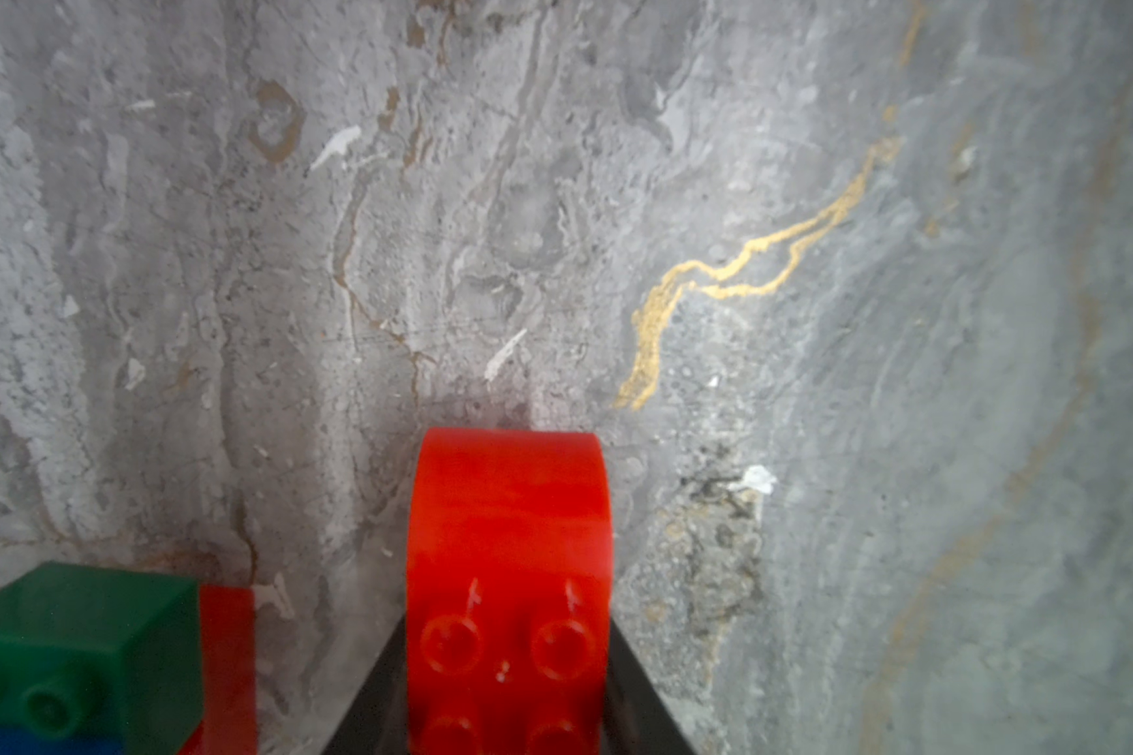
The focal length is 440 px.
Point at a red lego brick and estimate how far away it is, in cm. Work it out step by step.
Position in the image: (512, 538)
Opposite edges: (407, 591), (609, 591)
Size in pixels = 609 - 407 = 202 px
Real size: about 3.2 cm
Distance from the camera = focal length * real size / size in pixels = 440 * 3.2 / 202 = 7.0 cm
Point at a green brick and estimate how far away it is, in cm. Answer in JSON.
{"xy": [72, 655], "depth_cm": 7.1}
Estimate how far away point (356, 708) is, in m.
0.067
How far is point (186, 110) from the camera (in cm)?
9.2
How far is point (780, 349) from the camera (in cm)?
9.7
